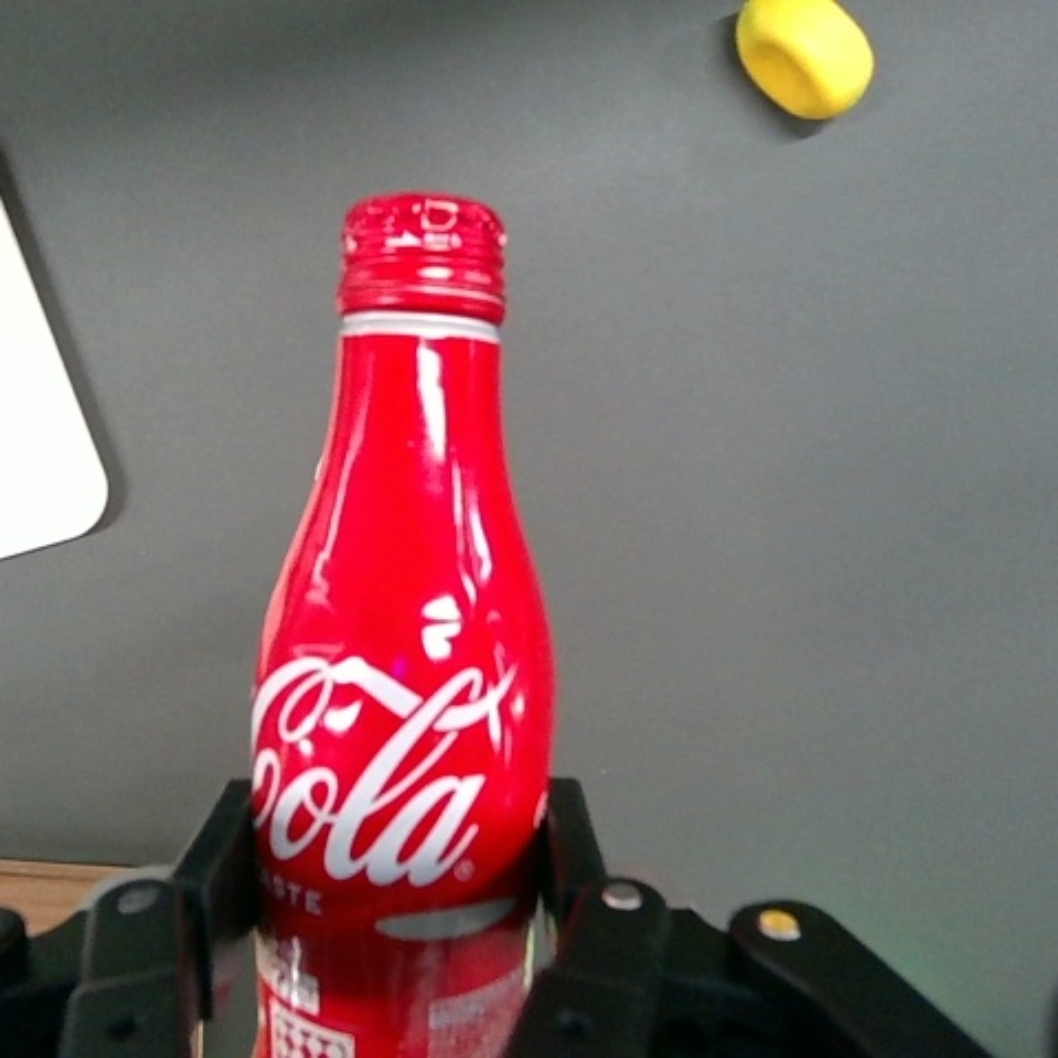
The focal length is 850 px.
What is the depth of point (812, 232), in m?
0.53
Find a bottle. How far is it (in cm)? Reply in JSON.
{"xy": [402, 699], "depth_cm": 12.3}
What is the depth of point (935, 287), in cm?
54.1
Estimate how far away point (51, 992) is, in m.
0.08
